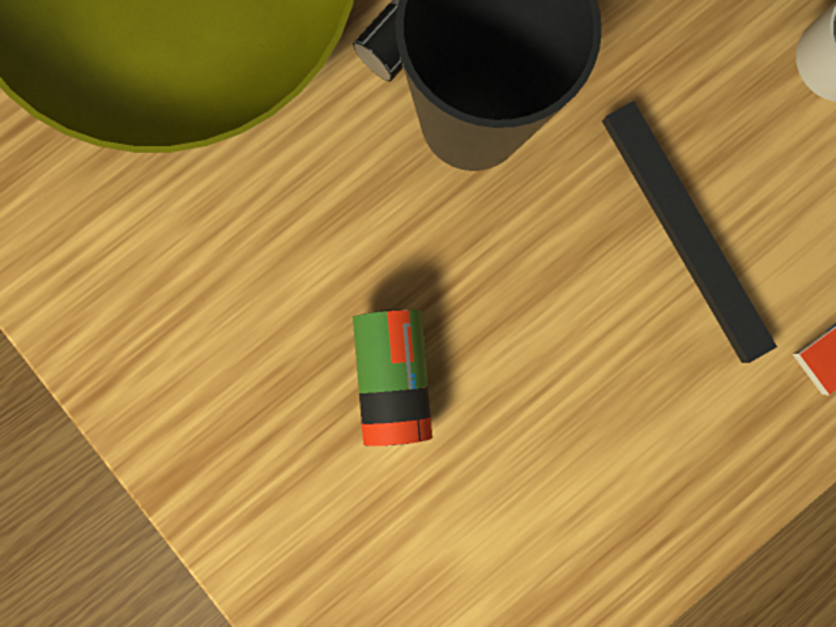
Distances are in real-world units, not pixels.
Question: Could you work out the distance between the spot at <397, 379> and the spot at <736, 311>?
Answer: About 17.1 cm.

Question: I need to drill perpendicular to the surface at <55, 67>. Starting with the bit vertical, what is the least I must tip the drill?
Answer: About 35 deg.

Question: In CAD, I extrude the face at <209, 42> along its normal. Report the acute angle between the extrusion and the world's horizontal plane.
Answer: About 90 deg.

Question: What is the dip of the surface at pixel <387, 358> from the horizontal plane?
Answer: About 5 deg.

